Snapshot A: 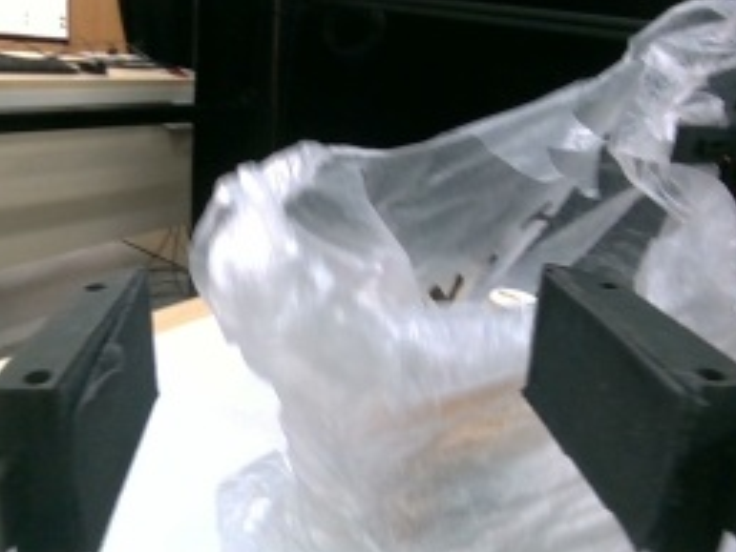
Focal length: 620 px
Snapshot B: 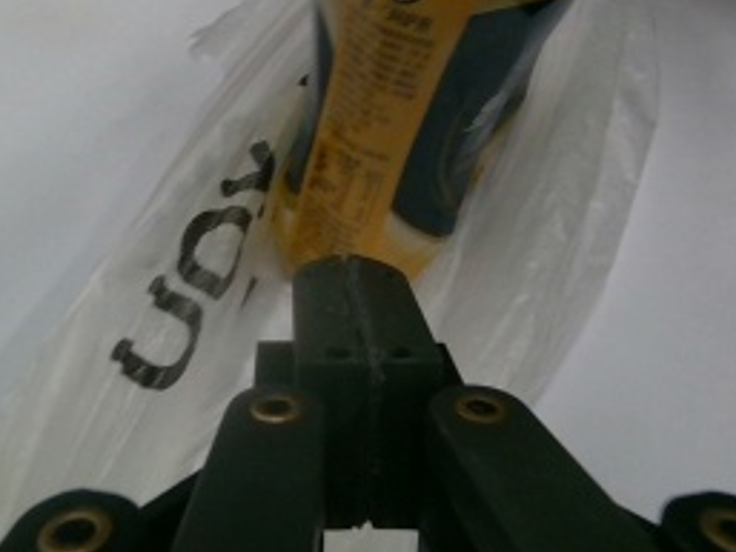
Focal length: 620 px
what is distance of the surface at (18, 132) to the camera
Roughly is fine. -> 0.2 m.
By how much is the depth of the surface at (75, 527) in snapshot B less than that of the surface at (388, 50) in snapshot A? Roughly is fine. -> 1.6 m.
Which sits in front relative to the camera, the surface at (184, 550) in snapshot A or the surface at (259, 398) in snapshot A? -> The surface at (184, 550) in snapshot A.
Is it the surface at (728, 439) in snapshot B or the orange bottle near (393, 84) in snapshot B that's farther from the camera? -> The surface at (728, 439) in snapshot B.
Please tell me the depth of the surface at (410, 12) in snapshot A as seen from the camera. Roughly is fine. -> 1.6 m.
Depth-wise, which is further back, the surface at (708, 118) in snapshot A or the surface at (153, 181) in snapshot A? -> The surface at (153, 181) in snapshot A.
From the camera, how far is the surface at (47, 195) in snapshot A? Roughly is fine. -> 1.6 m.
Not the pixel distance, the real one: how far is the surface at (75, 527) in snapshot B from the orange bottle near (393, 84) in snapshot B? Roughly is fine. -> 0.1 m.
